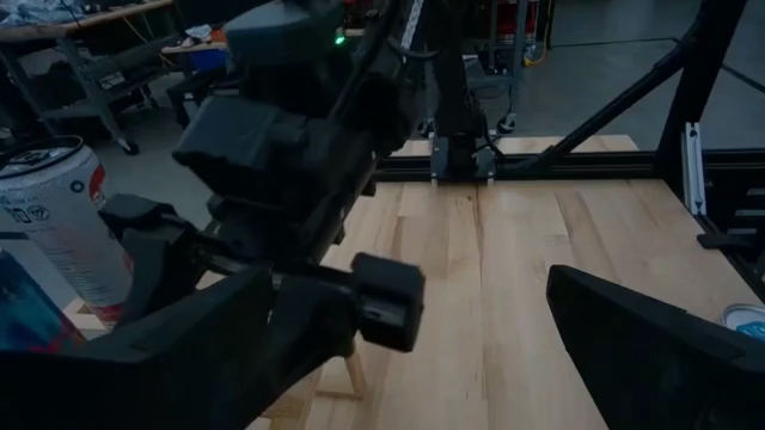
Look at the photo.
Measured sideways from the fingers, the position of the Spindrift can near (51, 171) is 21.0 centimetres left.
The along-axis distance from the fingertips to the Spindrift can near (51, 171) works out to 12.8 centimetres.
